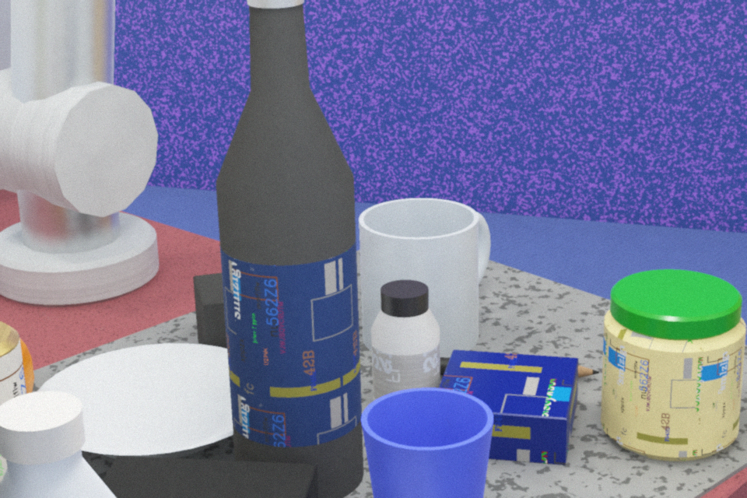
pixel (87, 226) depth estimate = 112.5 cm.
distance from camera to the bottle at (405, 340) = 89.0 cm.
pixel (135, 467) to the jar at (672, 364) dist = 31.2 cm.
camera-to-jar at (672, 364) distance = 83.7 cm.
